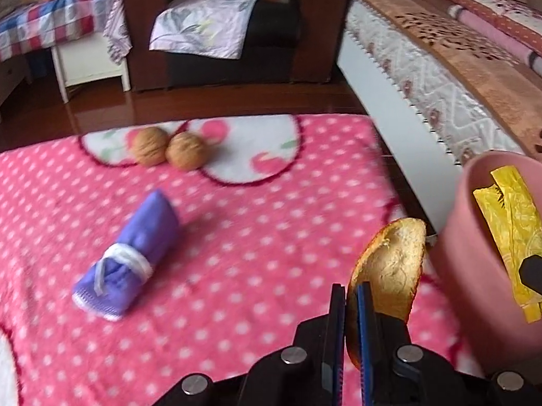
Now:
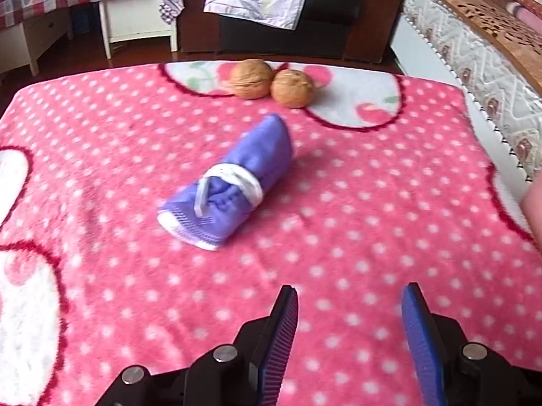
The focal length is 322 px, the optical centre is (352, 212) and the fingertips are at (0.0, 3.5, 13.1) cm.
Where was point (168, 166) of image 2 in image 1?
[84, 242]
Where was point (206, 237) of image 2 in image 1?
[109, 310]
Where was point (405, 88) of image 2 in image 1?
[305, 129]
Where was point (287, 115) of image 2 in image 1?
[184, 179]
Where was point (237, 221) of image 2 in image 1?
[131, 295]
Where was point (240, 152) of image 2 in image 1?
[129, 231]
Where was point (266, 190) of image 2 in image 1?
[155, 263]
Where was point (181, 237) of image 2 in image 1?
[92, 310]
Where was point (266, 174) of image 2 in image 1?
[153, 249]
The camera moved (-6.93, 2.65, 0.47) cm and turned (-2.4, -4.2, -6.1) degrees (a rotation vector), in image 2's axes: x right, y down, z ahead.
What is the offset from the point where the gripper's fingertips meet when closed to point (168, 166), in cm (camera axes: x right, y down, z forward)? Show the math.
Match in image 1: (84, 242)
Lens distortion: too large to triangulate
Depth ≈ 19.7 cm
Right of the camera ≈ -12.8 cm
Down from the camera ≈ -3.3 cm
From the fingertips = (right, down, depth) − fingertips = (-12.8, -3.3, 19.7) − (0.0, 3.5, 13.1) = (-12.8, -6.8, 6.6) cm
Would closing now pinch that exact spot? no
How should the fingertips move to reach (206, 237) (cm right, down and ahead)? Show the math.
Match in image 1: (109, 310)
Lens distortion: too large to triangulate
Depth ≈ 16.4 cm
Right of the camera ≈ -8.1 cm
Down from the camera ≈ 1.3 cm
From the fingertips = (right, down, depth) − fingertips = (-8.1, 1.3, 16.4) − (0.0, 3.5, 13.1) = (-8.1, -2.2, 3.3) cm
Would closing now pinch that exact spot? no
